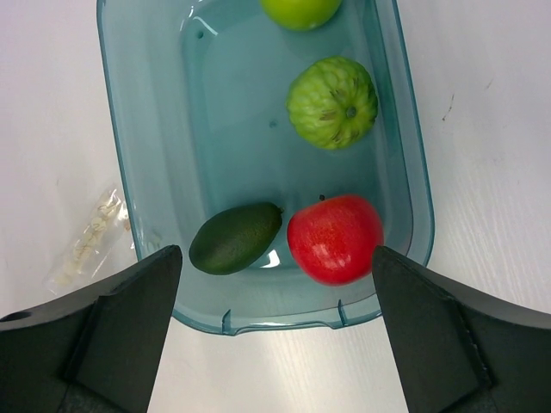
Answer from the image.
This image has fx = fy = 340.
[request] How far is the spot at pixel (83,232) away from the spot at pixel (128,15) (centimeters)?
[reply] I'd say 26.5 centimeters.
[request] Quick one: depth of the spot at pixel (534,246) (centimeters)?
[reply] Somewhere near 28.3 centimeters.
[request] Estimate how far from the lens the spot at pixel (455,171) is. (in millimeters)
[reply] Roughly 298 millimeters from the viewpoint.
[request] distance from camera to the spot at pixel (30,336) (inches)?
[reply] Its depth is about 2.4 inches.
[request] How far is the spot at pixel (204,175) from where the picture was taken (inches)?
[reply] I'd say 14.7 inches.
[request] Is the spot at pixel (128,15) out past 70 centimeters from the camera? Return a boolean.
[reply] false
